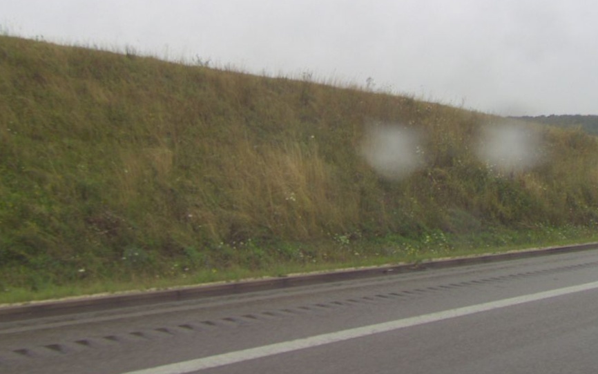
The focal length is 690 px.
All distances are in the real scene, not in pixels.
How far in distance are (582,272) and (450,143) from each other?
12.0 meters

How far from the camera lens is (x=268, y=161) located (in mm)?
17680

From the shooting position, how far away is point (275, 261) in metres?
13.9

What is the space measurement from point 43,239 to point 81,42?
8.82m

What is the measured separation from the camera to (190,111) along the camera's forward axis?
1829cm

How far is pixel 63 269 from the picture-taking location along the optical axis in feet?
36.3

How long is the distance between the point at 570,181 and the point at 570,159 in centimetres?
532

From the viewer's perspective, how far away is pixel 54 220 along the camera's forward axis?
38.4 feet

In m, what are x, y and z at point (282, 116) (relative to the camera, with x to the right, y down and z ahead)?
(-0.50, -2.03, 20.45)

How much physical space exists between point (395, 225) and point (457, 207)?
343cm

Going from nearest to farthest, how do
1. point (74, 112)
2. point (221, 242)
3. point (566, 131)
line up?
point (221, 242)
point (74, 112)
point (566, 131)

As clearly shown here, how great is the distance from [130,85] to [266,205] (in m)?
5.29

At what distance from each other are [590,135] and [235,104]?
22.0m

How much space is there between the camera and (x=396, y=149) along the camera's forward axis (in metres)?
22.5

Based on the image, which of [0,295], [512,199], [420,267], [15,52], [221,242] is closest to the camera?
[0,295]

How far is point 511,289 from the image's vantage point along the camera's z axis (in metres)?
10.2

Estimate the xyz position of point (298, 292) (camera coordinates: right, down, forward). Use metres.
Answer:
(-0.01, 1.39, 9.42)

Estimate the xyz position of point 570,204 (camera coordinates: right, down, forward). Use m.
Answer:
(9.45, 0.58, 24.62)

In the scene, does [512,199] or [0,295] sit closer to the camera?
[0,295]

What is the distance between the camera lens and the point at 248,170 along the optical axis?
1622 centimetres

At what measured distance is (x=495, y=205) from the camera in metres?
21.6

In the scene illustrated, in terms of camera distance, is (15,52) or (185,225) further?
(15,52)

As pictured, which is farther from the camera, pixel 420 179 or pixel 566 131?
pixel 566 131
